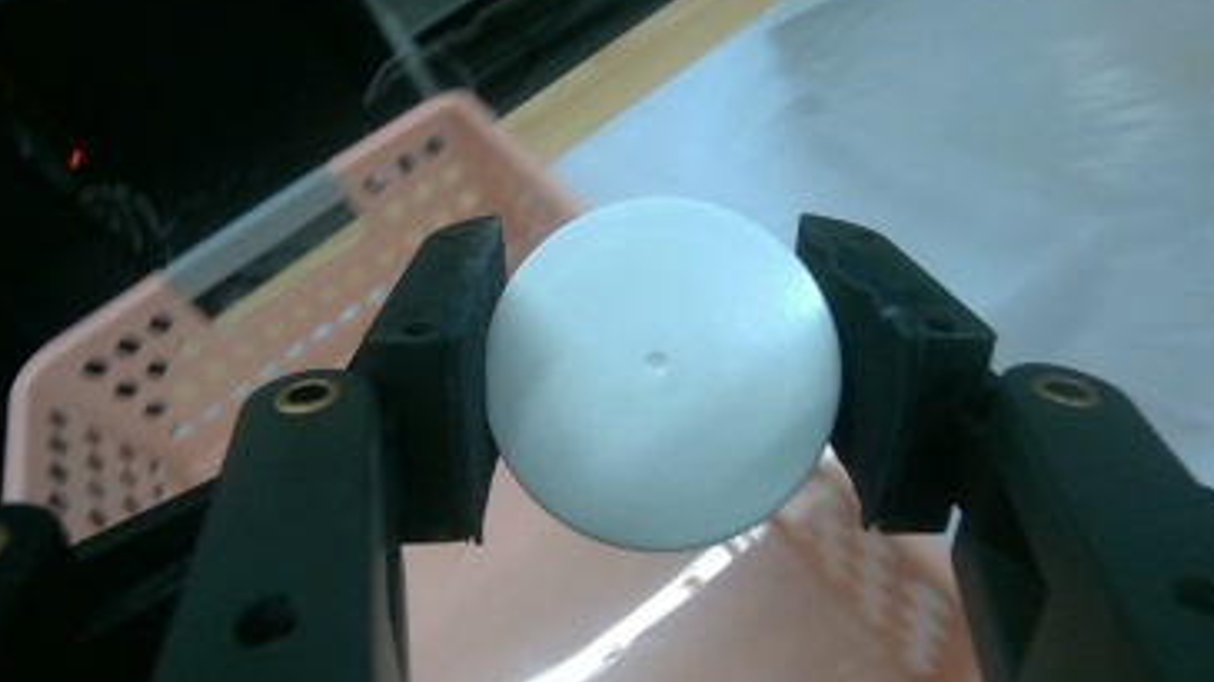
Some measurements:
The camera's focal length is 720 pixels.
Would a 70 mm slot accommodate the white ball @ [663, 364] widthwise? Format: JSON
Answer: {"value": true}
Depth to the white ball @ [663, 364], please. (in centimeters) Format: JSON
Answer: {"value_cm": 9.0}
